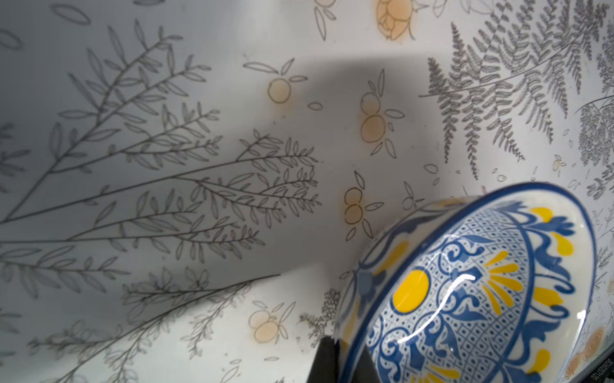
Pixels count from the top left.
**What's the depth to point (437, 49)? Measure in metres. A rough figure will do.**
0.12 m

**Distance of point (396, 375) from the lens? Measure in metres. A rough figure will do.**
0.13 m

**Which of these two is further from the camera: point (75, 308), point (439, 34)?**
point (439, 34)

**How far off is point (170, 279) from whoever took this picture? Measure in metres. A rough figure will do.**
0.11 m

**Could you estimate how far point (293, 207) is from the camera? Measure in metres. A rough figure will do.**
0.12 m

